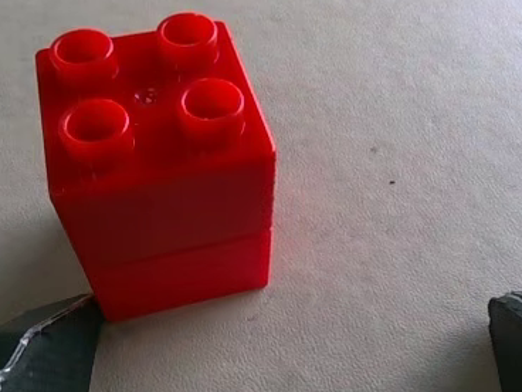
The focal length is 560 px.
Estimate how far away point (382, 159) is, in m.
0.123
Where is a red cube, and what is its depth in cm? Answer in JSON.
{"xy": [160, 149], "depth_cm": 7.9}
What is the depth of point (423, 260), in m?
0.110
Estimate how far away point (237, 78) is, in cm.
8.6
